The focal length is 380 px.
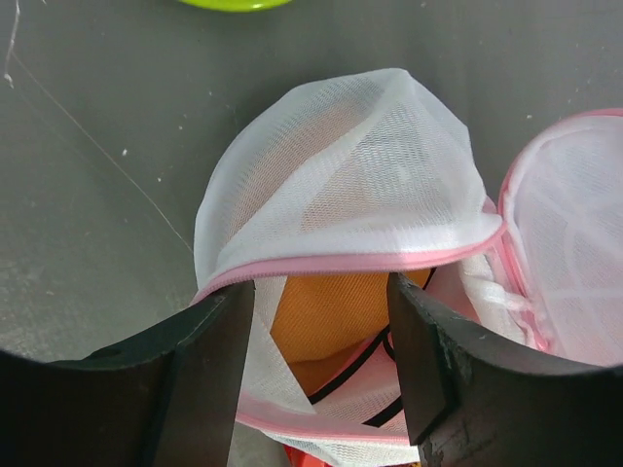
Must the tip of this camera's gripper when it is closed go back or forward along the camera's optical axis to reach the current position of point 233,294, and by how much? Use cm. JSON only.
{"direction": "back", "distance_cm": 3.0}

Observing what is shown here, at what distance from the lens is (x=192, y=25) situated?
0.623ft

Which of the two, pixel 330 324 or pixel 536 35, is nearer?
pixel 330 324

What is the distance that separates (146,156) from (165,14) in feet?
0.230

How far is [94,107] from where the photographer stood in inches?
7.15

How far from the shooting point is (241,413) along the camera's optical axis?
0.138m

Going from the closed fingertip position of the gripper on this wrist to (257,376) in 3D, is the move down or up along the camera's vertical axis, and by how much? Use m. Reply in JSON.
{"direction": "down", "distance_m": 0.038}

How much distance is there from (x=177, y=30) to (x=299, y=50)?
64 mm

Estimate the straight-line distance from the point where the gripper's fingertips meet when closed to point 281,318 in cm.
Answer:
6.7

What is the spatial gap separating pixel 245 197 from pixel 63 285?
0.114m

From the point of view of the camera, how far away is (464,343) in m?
0.079

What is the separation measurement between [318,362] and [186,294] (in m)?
0.085

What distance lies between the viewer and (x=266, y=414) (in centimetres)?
14.2

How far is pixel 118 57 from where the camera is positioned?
7.12 inches

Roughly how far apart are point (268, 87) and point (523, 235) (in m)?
0.154

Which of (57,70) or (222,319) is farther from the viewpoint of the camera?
(57,70)

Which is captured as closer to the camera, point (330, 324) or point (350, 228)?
point (350, 228)

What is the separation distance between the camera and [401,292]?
123 millimetres

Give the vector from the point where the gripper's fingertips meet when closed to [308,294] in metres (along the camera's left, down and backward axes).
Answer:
(0.006, 0.014, -0.062)

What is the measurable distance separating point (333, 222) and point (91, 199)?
0.133m

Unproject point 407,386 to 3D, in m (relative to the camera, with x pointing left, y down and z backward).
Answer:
(-0.028, 0.047, -0.116)

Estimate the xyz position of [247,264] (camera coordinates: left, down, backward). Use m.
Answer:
(0.022, 0.009, -0.120)

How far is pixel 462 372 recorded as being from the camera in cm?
7.0

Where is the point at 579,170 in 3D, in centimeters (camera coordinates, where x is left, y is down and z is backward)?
(-11.7, -2.8, -16.8)

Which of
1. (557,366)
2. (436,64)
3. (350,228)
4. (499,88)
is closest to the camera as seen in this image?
(557,366)

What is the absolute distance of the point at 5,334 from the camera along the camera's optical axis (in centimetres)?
18.7

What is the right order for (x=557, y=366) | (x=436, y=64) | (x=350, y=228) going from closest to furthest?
(x=557, y=366) < (x=350, y=228) < (x=436, y=64)
